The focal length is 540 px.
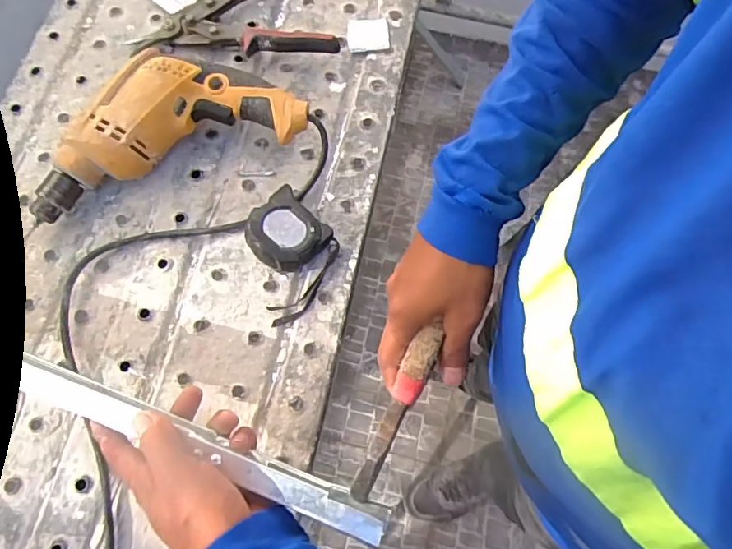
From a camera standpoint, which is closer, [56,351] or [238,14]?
[56,351]

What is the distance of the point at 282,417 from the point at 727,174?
1.246 ft

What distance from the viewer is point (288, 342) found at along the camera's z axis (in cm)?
49.3

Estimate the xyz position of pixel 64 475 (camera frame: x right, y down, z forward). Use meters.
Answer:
(-0.251, 0.167, 0.446)

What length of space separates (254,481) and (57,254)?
0.320m

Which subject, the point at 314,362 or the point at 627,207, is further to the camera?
the point at 314,362

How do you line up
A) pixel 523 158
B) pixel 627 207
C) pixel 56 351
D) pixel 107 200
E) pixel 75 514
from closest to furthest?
pixel 627 207 < pixel 523 158 < pixel 75 514 < pixel 56 351 < pixel 107 200

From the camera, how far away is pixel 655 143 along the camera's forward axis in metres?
0.217

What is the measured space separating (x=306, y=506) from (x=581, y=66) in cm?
31.5

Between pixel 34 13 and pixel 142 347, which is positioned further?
pixel 34 13

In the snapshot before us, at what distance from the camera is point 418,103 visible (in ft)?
5.539

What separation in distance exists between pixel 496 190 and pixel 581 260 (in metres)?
0.087

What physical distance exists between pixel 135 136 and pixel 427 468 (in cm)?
103.3

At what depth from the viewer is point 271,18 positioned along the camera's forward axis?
2.034ft

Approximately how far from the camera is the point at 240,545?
30.8cm

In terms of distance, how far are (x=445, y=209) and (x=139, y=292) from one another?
12.28 inches

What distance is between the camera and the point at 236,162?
1.816 feet

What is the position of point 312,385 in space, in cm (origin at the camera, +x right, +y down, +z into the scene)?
(-4.7, 9.9, 48.0)

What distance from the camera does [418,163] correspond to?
1.597 metres

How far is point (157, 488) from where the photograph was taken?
326 mm

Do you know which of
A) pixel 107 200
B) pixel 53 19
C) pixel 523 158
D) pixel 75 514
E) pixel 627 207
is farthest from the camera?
pixel 53 19

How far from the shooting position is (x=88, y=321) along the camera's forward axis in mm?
494

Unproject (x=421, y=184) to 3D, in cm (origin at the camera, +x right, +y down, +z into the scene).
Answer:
(16.3, -26.5, 157.9)
